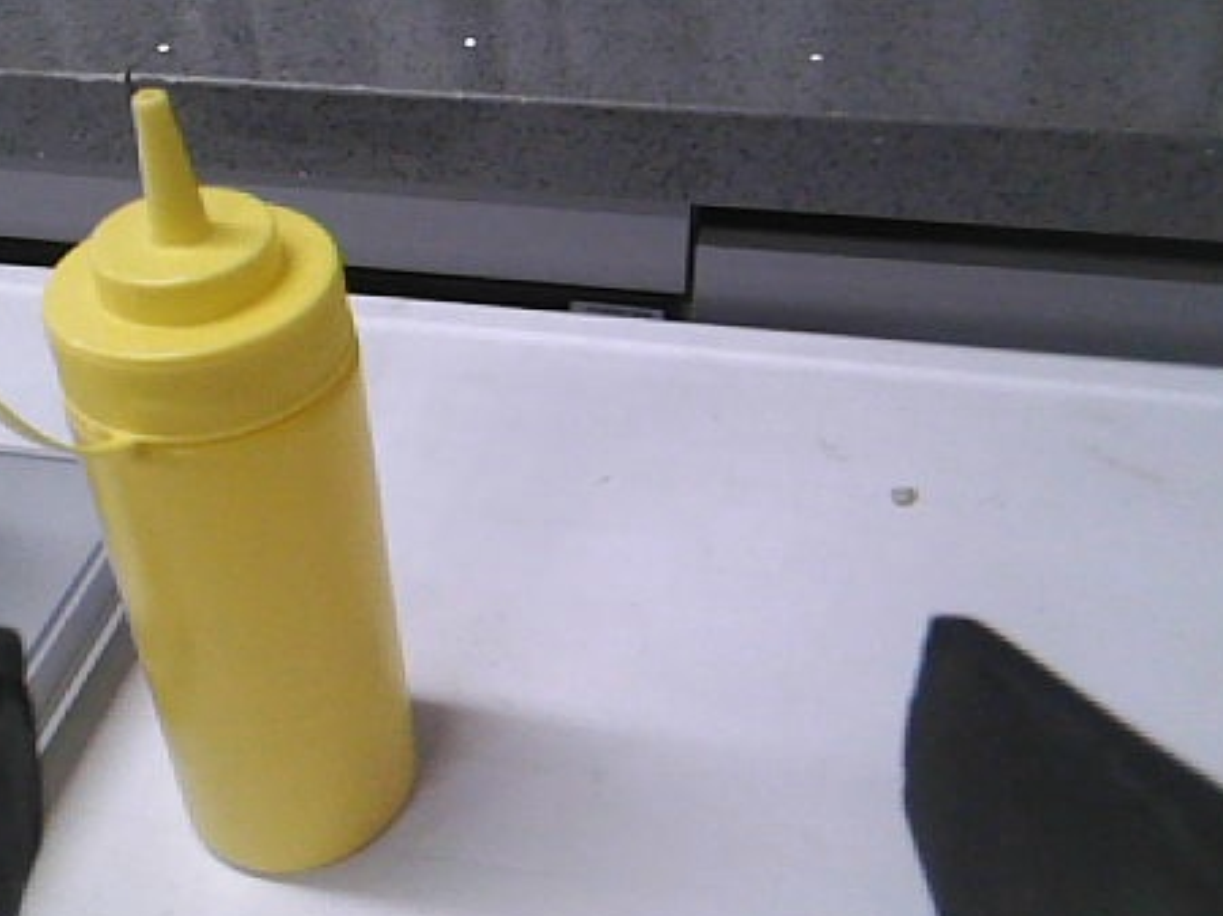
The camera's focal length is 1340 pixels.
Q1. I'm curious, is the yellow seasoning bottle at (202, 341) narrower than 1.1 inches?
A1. No.

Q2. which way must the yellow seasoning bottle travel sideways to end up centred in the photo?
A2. Right.

